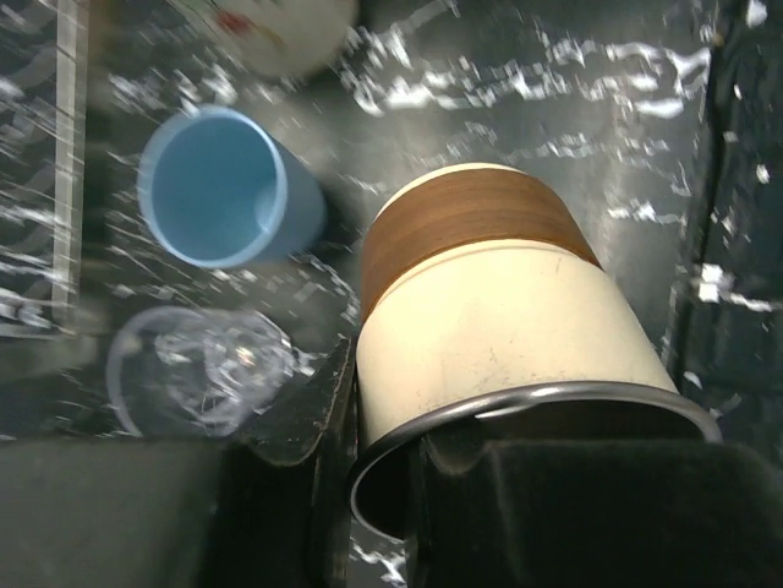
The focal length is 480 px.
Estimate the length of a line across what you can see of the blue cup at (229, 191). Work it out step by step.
Real size ~ 7.7 cm
Edges: (176, 255), (274, 140)
Size in the image = sqrt((274 - 176)**2 + (255 - 140)**2) = 151 px
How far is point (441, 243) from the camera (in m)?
0.109
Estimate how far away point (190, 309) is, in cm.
35.5
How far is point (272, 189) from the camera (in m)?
0.338
